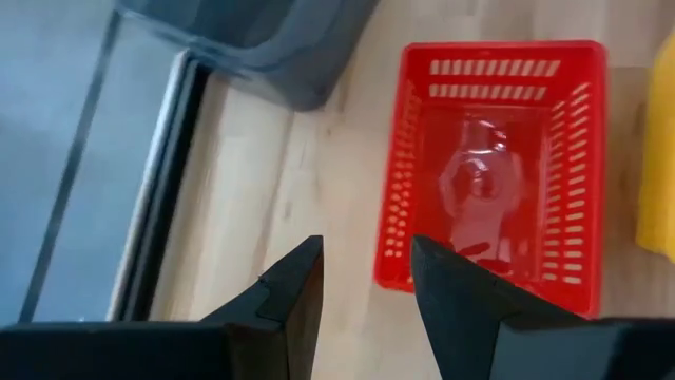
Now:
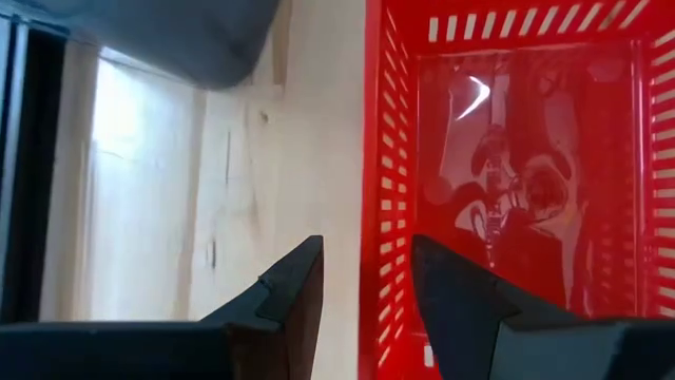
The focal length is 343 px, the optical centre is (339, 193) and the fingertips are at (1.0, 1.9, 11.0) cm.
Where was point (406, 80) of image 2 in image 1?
[417, 117]
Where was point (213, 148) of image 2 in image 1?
[295, 146]
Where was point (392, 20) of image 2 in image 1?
[411, 85]
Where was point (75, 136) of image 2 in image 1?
[206, 132]
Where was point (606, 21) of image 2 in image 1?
[528, 95]
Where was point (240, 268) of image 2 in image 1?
[305, 219]
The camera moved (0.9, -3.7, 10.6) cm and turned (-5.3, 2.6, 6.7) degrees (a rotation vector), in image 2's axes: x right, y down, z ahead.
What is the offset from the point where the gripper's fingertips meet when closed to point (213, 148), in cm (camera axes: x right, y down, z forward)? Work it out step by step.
Match in image 1: (295, 146)
Lens distortion: small
Without the rotation = (295, 146) rotated by (5.3, -2.6, -6.7) degrees = (271, 119)
Disparity in x = 271 - 213 = 58 px
Pixels from centre = 271 - 339 = -68 px
Depth = (focal length * move right - pixels from centre * move ahead) / disparity = (343 * 0.9 - (-68) * 10.6) / 58 = (308.7 - (-720.8)) / 58 = 1029.5 / 58 = 17.8 cm
Right of the camera = (x - centre x) * depth / focal length = (213 - 339) * 17.8 / 343 = -6.5 cm
Down from the camera = (y - centre y) * depth / focal length = (148 - 193) * 17.8 / 343 = -2.3 cm
Offset = (right, down, depth) - fingertips = (-6.5, -2.3, 17.8) - (1.0, 1.9, 11.0) = (-7.5, -4.2, 6.8) cm
Between the fingers? no
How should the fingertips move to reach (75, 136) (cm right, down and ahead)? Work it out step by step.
Match in image 1: (206, 132)
Lens distortion: small
Without the rotation = (206, 132) rotated by (5.3, -2.6, -6.7) degrees = (177, 115)
Disparity in x = 177 - 75 = 102 px
Pixels from centre = 177 - 339 = -162 px
Depth = (focal length * move right - pixels from centre * move ahead) / disparity = (343 * 0.9 - (-162) * 10.6) / 102 = (308.7 - (-1717.2)) / 102 = 2025.9 / 102 = 19.9 cm
Right of the camera ≈ -15.6 cm
Down from the camera ≈ -3.3 cm
Offset = (right, down, depth) - fingertips = (-15.6, -3.3, 19.9) - (1.0, 1.9, 11.0) = (-16.6, -5.2, 8.9) cm
Between the fingers? no
